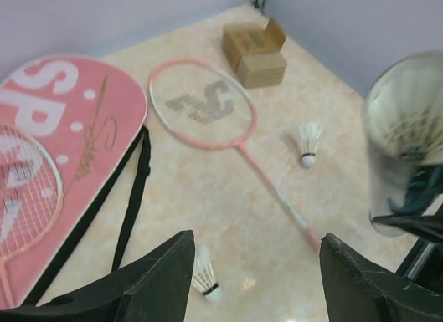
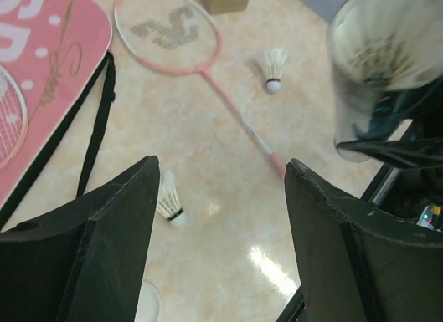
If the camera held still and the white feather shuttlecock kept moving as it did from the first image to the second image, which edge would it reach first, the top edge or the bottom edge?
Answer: the top edge
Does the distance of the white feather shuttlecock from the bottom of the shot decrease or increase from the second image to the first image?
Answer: decrease
